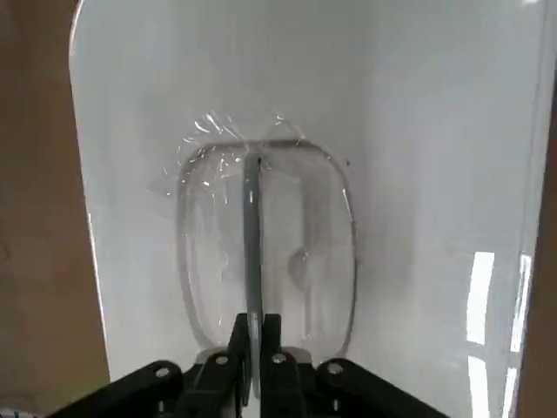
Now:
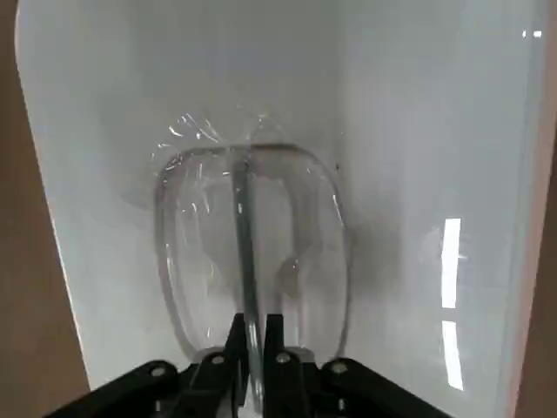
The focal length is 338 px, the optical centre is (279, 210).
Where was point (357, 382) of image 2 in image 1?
on the gripper
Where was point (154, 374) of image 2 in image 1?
on the gripper
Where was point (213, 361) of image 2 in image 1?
on the gripper
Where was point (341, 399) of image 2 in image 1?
on the gripper
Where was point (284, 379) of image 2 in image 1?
on the gripper
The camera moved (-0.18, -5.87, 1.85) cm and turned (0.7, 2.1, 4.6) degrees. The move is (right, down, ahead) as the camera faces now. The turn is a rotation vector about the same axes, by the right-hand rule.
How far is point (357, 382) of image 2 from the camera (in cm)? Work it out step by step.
In image 1: it moves with the camera, so can't triangulate
Depth: about 9.5 cm
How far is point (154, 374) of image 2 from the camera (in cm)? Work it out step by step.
In image 1: it moves with the camera, so can't triangulate
Depth: about 10.2 cm
